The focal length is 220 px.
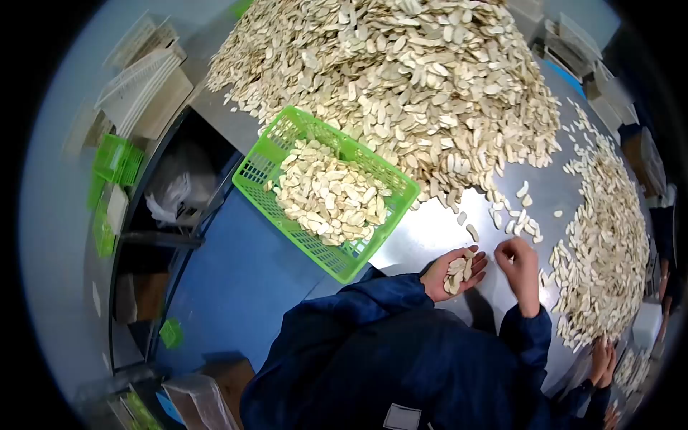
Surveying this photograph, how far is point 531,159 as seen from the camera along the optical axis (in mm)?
427

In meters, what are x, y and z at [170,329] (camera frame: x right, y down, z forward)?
(-1.610, 0.880, 1.247)

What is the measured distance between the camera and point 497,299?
405 millimetres

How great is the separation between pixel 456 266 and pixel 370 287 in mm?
165

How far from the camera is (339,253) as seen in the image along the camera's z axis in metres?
0.465

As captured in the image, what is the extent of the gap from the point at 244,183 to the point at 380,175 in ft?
0.982

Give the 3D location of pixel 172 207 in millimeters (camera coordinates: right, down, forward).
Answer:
(-975, -111, 868)

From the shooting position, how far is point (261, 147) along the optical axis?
17.26 inches

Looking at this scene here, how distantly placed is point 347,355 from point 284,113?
477 mm

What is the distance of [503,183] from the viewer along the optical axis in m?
0.435

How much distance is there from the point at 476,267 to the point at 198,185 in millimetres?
1419

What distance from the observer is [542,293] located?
14.94 inches

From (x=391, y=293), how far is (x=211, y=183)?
1.398 metres

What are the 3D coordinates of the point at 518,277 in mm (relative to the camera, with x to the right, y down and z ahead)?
(255, 77, 269)

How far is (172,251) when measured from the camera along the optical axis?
3.792 feet

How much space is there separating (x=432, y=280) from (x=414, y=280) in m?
0.034

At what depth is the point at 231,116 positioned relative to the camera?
55.7cm

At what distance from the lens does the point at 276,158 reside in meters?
0.493
